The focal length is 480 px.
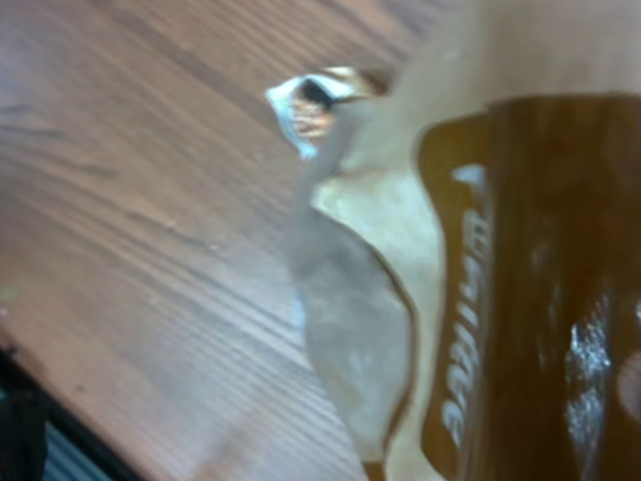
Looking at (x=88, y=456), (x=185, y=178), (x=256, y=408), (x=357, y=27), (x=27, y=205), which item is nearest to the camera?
(x=357, y=27)

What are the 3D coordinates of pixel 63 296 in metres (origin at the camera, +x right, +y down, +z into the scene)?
(-0.191, 0.042, 0.344)

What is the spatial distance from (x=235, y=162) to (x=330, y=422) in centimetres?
16.6

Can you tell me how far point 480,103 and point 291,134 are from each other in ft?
0.31

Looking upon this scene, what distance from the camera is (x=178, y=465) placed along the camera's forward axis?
0.34m

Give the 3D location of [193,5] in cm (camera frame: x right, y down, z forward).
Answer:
(-6.9, -12.7, 25.4)

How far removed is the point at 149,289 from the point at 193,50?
15.4cm

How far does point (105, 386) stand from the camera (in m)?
0.35

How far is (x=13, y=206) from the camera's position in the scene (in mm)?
339

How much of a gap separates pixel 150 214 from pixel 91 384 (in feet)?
0.52

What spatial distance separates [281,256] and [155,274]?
0.10 m

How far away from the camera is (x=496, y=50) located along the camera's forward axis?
21.4 centimetres

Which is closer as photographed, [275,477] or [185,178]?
[185,178]

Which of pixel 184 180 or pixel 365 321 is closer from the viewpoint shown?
pixel 365 321

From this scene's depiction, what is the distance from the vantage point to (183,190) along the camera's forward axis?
285mm

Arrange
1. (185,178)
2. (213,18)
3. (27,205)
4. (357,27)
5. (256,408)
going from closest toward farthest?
(357,27) → (213,18) → (185,178) → (256,408) → (27,205)

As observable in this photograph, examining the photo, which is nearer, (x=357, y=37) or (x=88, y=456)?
(x=357, y=37)

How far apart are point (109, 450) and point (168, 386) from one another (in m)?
0.10

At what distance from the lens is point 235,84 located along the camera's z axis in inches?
10.12

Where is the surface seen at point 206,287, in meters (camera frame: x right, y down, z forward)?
(-0.072, 0.030, 0.297)

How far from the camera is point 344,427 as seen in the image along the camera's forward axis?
0.29 m

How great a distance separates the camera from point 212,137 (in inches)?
10.63

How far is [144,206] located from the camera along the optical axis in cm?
29.8
